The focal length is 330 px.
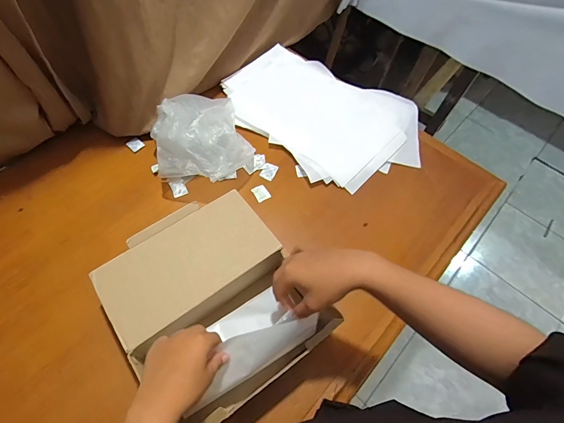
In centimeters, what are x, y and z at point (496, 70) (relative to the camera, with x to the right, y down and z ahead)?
(57.0, -38.0, 95.0)

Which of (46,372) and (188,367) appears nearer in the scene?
(188,367)

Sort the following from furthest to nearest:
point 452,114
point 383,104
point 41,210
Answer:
point 452,114, point 383,104, point 41,210

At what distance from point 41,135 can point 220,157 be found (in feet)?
1.227

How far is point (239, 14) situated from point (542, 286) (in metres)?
1.576

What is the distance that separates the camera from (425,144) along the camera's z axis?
78.6 centimetres

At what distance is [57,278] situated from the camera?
1.801ft

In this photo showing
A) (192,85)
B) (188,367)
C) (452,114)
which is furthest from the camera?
(452,114)

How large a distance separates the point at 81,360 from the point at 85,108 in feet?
1.563

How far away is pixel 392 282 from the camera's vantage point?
0.362 meters

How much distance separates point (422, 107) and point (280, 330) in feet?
4.984

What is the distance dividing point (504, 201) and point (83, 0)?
1.805m

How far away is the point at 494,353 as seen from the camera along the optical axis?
1.136ft

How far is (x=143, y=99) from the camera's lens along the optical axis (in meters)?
0.636

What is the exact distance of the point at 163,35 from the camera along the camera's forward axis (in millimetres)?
598

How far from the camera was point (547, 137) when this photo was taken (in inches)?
70.71

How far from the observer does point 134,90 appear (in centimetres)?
60.6

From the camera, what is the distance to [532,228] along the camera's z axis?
5.267 feet

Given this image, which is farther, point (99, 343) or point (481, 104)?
point (481, 104)

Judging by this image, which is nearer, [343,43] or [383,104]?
[383,104]

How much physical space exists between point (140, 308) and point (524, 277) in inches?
63.31

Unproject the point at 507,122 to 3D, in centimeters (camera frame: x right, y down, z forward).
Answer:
(115.3, -46.5, 183.8)

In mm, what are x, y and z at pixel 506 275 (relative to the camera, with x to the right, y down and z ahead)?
(934, 269, 1493)
